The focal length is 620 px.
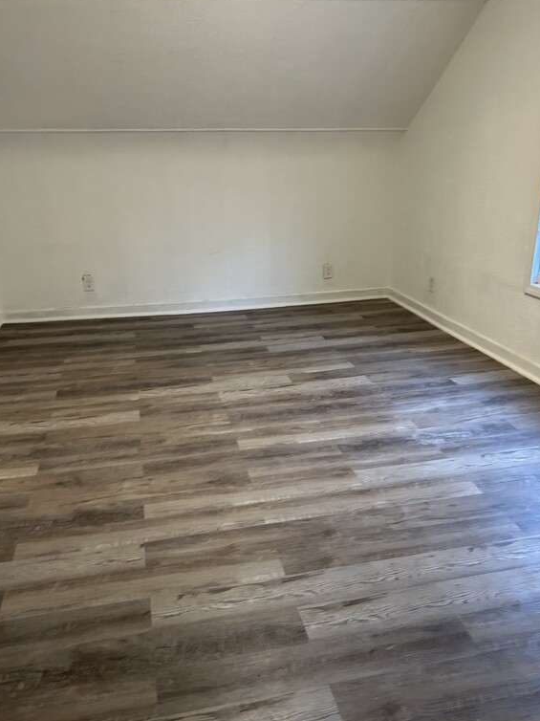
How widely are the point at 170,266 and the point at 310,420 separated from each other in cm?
214

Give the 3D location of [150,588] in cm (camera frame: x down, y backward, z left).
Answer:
(71, -192, 37)

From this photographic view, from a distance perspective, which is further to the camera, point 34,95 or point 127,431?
point 34,95

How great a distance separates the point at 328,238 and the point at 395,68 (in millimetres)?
1326

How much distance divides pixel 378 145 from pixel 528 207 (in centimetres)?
171

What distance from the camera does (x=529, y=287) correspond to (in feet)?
11.1

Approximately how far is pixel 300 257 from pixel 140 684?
373 cm

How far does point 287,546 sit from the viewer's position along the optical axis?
212cm

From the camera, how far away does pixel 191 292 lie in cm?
477

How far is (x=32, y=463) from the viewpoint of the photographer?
2.66 meters

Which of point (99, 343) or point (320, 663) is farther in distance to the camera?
point (99, 343)

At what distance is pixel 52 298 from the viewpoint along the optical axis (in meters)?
4.57

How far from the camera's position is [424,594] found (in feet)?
6.20

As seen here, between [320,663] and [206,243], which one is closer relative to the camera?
[320,663]

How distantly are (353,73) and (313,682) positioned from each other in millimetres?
3695

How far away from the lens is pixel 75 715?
1.51 metres

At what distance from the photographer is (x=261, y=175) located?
4.60 m

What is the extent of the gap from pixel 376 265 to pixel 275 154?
1.23 m

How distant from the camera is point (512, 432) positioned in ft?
9.43

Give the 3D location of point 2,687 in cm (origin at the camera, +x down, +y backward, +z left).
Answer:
(84, -159, 69)

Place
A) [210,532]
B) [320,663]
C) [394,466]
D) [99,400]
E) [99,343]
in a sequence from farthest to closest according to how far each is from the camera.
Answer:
[99,343]
[99,400]
[394,466]
[210,532]
[320,663]

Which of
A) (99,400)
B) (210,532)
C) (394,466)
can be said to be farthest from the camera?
(99,400)

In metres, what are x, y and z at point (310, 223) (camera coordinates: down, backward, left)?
(-1.07, -4.82, -0.31)
